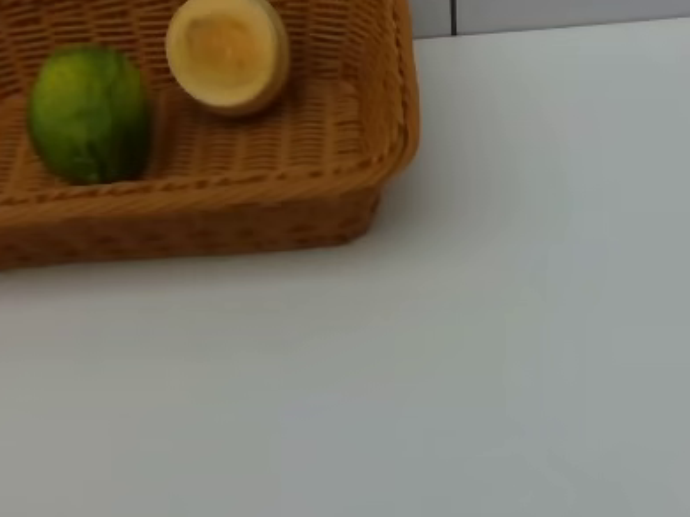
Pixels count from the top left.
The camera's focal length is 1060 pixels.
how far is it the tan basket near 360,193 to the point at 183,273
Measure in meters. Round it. 0.11 m
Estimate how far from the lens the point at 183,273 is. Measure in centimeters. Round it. 55 cm
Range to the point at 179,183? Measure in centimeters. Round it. 49 cm
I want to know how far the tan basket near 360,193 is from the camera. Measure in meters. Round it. 0.50 m
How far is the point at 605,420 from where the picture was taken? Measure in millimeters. 453 mm
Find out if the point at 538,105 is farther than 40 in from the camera No
